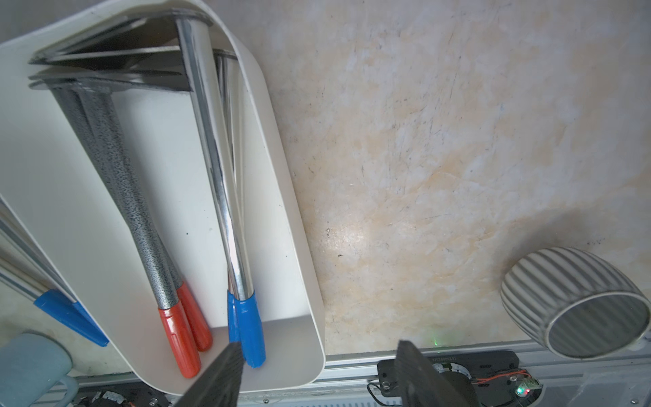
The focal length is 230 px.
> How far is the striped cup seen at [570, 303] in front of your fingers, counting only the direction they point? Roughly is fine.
About 9 cm
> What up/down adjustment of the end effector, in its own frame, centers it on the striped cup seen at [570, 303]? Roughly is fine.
Down by 7 cm
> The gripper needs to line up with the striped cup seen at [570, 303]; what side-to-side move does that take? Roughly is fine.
Right by 22 cm
